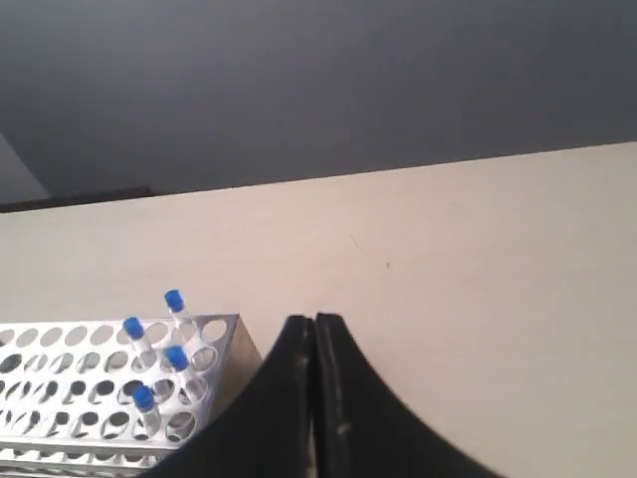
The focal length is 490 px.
From the camera, how far is the surface at x=365, y=303?
48.9 cm

Does the camera see the surface at x=294, y=330 from a shorter distance than the surface at x=534, y=450? Yes or no?
yes

distance from camera to the surface at x=302, y=417?
7.4 cm

What depth would a depth sensor at the camera report for the surface at x=448, y=300?
46.9 cm

Distance from camera to the surface at x=182, y=259: does it exceed 150 cm? Yes or no?
no

Is the surface at x=492, y=100 less than 60 cm out from the lens? Yes or no?
no

How far is the surface at x=294, y=330 located from the surface at x=534, y=450?
32.6 cm

